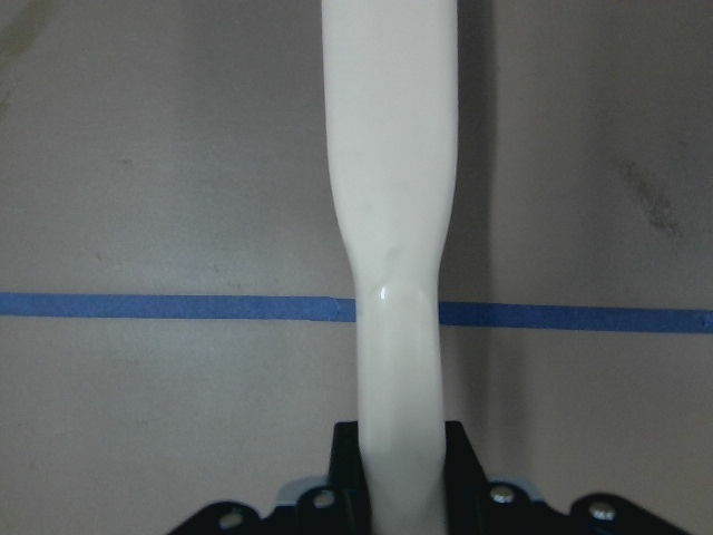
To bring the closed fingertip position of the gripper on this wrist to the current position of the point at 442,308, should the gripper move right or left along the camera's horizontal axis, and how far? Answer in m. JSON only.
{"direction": "right", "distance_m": 0.022}

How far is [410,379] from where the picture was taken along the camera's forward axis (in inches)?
5.33

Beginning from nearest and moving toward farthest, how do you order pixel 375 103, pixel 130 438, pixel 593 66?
pixel 375 103, pixel 593 66, pixel 130 438

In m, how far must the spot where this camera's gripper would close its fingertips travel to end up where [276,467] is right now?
0.080

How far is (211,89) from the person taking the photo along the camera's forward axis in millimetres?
197

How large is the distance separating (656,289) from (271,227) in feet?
0.507

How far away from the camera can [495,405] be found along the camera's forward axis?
0.700 ft

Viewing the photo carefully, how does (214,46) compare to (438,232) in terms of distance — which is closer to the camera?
(438,232)

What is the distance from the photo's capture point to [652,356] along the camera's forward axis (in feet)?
0.686

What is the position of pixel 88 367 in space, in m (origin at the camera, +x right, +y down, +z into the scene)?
(-0.112, 0.041, 0.214)

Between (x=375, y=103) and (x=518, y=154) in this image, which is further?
(x=518, y=154)

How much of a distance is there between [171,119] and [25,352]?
11.5 cm

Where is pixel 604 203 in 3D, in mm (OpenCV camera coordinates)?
(95, -25, 200)

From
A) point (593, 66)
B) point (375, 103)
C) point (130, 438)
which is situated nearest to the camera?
point (375, 103)

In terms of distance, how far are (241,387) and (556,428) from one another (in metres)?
0.132

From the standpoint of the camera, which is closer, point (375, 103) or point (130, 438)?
point (375, 103)

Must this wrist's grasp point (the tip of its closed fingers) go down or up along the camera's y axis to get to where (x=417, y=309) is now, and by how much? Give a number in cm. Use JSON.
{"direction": "up", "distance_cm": 4.7}

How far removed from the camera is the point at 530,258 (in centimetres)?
20.4

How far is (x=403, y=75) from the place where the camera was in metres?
0.138

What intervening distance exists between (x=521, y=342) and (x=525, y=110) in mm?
91

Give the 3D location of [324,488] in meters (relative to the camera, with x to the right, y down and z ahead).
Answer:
(-0.008, 0.050, 0.117)

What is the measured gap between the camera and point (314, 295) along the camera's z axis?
0.208 metres

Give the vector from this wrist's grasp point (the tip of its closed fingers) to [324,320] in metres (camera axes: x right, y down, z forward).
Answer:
(-0.026, -0.037, 0.048)

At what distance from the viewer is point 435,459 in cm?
13.4

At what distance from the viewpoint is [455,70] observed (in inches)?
5.64

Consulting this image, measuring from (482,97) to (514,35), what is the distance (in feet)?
0.082
